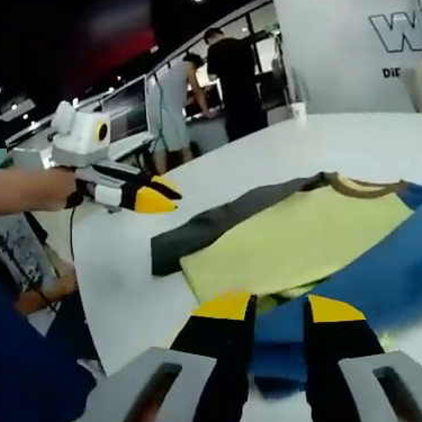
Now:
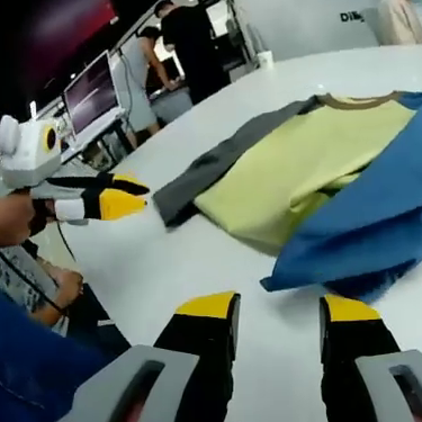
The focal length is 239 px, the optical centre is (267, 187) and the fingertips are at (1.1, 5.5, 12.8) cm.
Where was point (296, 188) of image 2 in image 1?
[260, 284]
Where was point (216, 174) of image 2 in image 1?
[205, 240]
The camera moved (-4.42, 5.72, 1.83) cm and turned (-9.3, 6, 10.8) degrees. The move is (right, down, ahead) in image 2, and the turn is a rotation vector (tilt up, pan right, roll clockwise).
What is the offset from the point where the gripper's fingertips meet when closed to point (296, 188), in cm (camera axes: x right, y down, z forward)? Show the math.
In image 1: (260, 284)
Lens distortion: too large to triangulate
Depth ≈ 17.7 cm
Right of the camera = (x - centre x) * depth / focal length = (296 - 267) * 17.7 / 239 = 2.1 cm
Down from the camera = (y - centre y) * depth / focal length = (188 - 187) * 17.7 / 239 = 0.1 cm
From the fingertips = (right, down, depth) - fingertips = (2.1, 0.1, 17.7) - (1.1, 5.5, 12.8) = (1.0, -5.4, 4.9) cm
Between the fingers? no
